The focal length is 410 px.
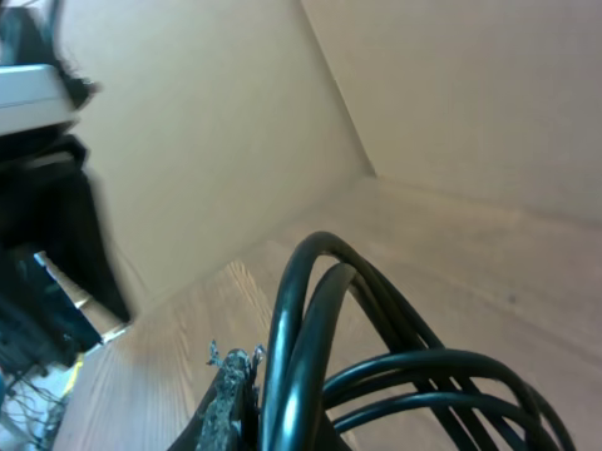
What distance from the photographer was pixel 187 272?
968 millimetres

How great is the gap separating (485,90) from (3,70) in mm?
545

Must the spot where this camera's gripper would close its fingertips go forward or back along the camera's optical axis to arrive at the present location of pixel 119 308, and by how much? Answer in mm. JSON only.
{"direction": "forward", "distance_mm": 103}

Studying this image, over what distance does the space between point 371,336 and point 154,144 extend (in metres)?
0.633

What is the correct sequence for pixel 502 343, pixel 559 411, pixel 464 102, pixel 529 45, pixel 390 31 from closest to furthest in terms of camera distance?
pixel 559 411 → pixel 502 343 → pixel 529 45 → pixel 464 102 → pixel 390 31

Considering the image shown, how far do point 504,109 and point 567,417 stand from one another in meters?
0.362

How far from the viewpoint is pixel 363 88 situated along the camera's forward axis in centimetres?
82.0

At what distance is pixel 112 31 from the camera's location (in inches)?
31.74

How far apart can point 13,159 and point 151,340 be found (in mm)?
717

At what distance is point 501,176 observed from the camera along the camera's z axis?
1.998ft

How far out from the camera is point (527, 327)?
1.383 ft

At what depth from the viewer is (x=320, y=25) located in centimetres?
82.5

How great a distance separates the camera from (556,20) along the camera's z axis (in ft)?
1.349

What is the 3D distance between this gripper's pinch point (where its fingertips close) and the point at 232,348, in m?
0.580

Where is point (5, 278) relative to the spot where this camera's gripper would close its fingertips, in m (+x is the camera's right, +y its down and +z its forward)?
(-0.118, -0.012, 0.068)

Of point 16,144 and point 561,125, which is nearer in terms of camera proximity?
point 16,144

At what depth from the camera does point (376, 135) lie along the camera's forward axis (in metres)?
0.881

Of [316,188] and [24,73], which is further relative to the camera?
[316,188]

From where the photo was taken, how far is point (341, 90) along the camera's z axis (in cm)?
90.7

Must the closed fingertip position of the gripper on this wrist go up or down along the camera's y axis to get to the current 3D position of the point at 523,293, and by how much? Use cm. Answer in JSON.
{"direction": "down", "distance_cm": 4.1}

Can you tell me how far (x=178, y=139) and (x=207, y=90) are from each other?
0.416 feet

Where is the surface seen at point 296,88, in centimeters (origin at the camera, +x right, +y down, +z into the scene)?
(-1.2, -32.4, 96.0)

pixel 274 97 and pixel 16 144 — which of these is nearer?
pixel 16 144

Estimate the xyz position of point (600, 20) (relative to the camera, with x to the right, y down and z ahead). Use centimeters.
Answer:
(26.5, -18.3, 37.9)

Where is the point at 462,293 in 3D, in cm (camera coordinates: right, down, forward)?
(19.5, 8.3, 50.8)

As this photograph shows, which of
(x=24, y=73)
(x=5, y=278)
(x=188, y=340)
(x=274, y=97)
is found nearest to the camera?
(x=24, y=73)

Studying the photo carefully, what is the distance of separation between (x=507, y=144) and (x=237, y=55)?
1.977 ft
